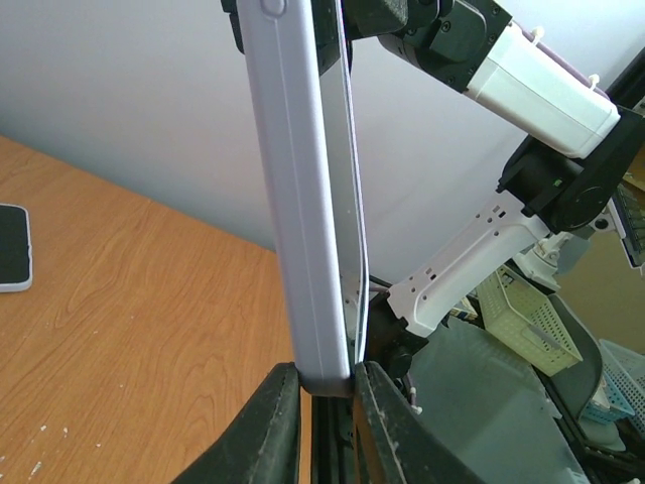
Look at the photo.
**Question:** Which is the more faraway one, point (486, 111) or point (582, 156)? Answer in a sentence.
**Answer:** Point (486, 111) is the more distant one.

**Question:** Need depth of point (522, 218) from the camera. Give it in metres. Answer in a sentence.
**Answer:** That's 0.418 metres.

**Question:** Depth to point (55, 202), please. Give it in metres. Tell me briefly.
**Answer:** Around 0.580 metres.

**Question:** I'd like to know how much farther point (585, 396) is than point (223, 214) from where the camera is. Give it in metres. Answer in a sentence.
**Answer:** Point (585, 396) is 0.129 metres farther back.

